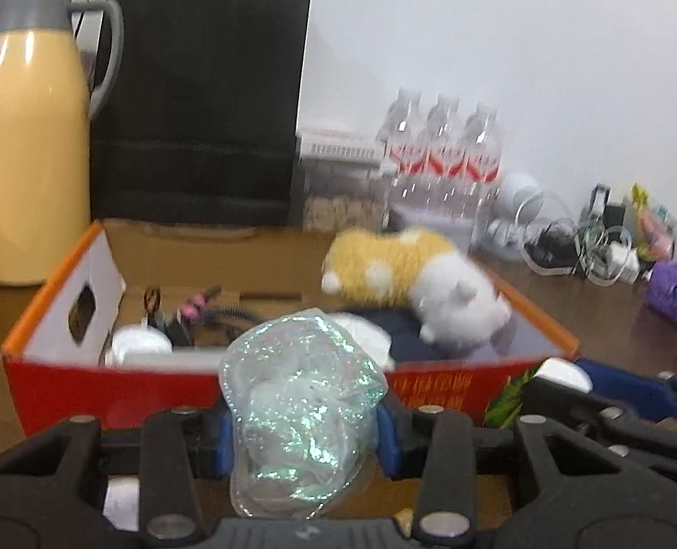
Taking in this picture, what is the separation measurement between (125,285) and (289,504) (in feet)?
1.110

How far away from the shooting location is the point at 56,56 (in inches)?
13.69

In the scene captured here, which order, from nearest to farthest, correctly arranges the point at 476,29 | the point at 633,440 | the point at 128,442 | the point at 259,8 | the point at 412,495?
the point at 128,442, the point at 633,440, the point at 412,495, the point at 259,8, the point at 476,29

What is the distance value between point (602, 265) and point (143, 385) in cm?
73.9

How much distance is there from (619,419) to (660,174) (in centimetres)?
89.4

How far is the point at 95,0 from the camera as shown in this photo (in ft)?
1.167

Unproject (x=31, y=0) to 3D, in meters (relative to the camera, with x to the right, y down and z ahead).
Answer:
(-0.285, -0.261, 0.313)

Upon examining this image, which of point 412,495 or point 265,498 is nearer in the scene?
point 265,498

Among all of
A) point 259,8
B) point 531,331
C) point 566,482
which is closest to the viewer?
point 566,482

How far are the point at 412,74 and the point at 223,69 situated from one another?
0.287 m

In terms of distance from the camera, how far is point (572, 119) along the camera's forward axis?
2.325 ft

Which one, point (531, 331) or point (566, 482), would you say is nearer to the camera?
point (566, 482)

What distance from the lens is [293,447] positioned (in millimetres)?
122

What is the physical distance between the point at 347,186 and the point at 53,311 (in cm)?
38.5

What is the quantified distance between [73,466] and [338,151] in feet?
1.548

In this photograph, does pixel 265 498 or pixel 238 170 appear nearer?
pixel 265 498

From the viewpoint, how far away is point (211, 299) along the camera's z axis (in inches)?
14.92

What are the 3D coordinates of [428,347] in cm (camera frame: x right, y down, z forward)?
(5.9, 4.8, 29.9)

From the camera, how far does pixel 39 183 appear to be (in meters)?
0.368

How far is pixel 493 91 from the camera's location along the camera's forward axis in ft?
2.191

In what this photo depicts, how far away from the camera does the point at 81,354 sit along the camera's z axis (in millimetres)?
268

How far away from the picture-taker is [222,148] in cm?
52.4

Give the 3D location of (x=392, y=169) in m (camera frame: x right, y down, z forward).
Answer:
(0.064, -0.124, 0.546)
